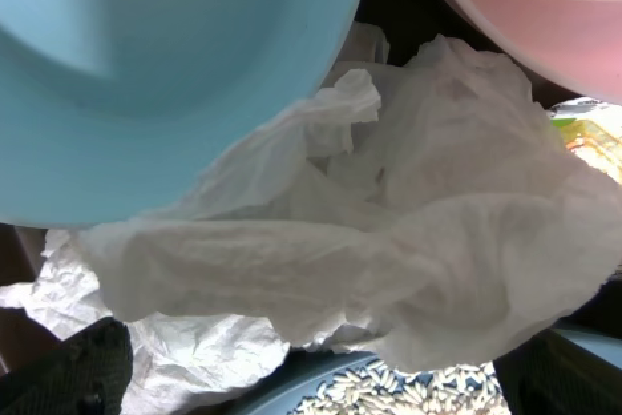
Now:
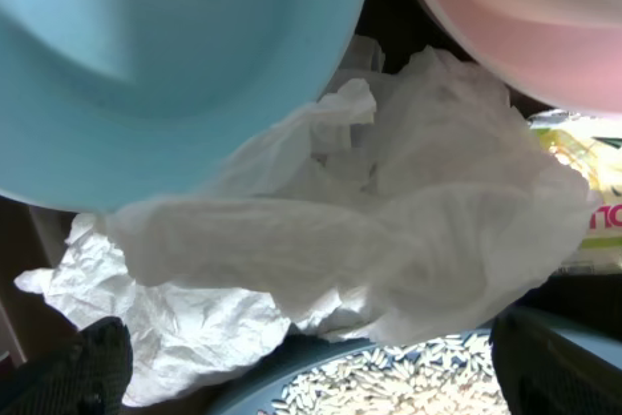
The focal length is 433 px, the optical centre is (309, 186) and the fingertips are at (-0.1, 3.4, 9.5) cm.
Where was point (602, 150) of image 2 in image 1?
out of view
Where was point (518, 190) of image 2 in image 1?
[544, 199]
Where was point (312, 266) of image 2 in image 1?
[314, 295]
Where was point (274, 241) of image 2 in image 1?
[271, 269]
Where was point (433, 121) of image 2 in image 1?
[447, 121]
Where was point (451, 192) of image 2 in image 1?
[471, 205]
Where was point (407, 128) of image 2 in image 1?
[417, 129]
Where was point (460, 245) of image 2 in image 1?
[481, 266]
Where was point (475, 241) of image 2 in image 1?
[497, 260]
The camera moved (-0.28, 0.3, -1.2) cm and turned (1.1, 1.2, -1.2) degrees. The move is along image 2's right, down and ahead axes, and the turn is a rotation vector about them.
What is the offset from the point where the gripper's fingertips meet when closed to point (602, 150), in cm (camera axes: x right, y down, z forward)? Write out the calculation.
Match in image 1: out of view, so can't triangulate
Estimated depth ≈ 13.3 cm
Right of the camera = (x − centre x) × depth ÷ focal length = (602 − 309) × 13.3 ÷ 433 = 9.0 cm
Down from the camera = (y − centre y) × depth ÷ focal length = (150 − 186) × 13.3 ÷ 433 = -1.1 cm
Offset = (right, down, depth) − fingertips = (9.0, -1.1, 13.3) − (-0.1, 3.4, 9.5) = (9.1, -4.5, 3.8) cm
Between the fingers? no
